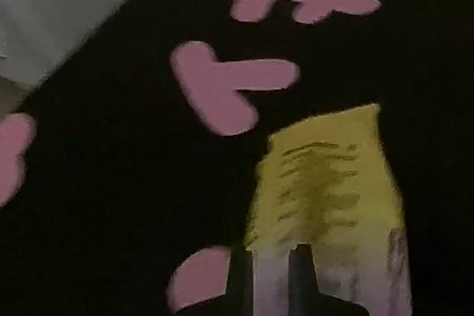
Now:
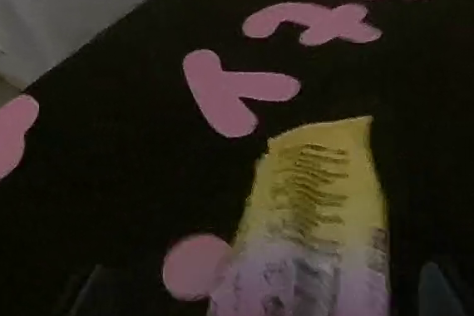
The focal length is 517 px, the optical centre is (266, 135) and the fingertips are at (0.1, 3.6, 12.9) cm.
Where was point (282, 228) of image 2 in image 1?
[292, 238]
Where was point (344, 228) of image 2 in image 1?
[358, 231]
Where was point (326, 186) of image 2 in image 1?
[336, 187]
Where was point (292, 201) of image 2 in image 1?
[300, 207]
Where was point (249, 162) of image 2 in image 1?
[250, 165]
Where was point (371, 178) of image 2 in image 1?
[383, 172]
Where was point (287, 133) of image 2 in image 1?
[289, 128]
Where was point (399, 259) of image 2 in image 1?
[423, 262]
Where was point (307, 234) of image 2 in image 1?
[319, 242]
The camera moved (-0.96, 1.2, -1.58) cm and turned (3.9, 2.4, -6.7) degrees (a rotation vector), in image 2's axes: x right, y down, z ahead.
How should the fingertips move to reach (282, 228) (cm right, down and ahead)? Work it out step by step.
Match in image 1: (292, 238)
Lens distortion: small
With the camera's turn undone = (292, 238) rotated by (-3.9, -2.4, 6.7) degrees = (256, 276)
Disparity in y = 276 − 228 = 48 px
Pixels from centre = 276 − 135 = 141 px
Depth = (focal length × move down − pixels from centre × move ahead) / disparity = (517 × 1.2 − 141 × (-1.58)) / 48 = (620.4 − (-222.78)) / 48 = 843.18 / 48 = 17.6 cm
Right of the camera = (x − centre x) × depth / focal length = (282 − 266) × 17.6 / 517 = 0.5 cm
Down from the camera = (y − centre y) × depth / focal length = (228 − 135) × 17.6 / 517 = 3.2 cm
From the fingertips = (right, down, depth) − fingertips = (0.5, 3.2, 17.6) − (0.1, 3.6, 12.9) = (0.4, -0.4, 4.7) cm
Would the fingertips close on that exact spot? no
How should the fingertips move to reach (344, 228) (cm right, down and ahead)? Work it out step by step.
Match in image 1: (358, 231)
Lens distortion: small
With the camera's turn undone = (358, 231) rotated by (-3.9, -2.4, 6.7) degrees = (323, 276)
Disparity in y = 276 − 228 = 48 px
Pixels from centre = 276 − 135 = 141 px
Depth = (focal length × move down − pixels from centre × move ahead) / disparity = (517 × 1.2 − 141 × (-1.58)) / 48 = (620.4 − (-222.78)) / 48 = 843.18 / 48 = 17.6 cm
Right of the camera = (x − centre x) × depth / focal length = (344 − 266) × 17.6 / 517 = 2.7 cm
Down from the camera = (y − centre y) × depth / focal length = (228 − 135) × 17.6 / 517 = 3.2 cm
From the fingertips = (right, down, depth) − fingertips = (2.7, 3.2, 17.6) − (0.1, 3.6, 12.9) = (2.6, -0.4, 4.7) cm
Would the fingertips close on that exact spot? no
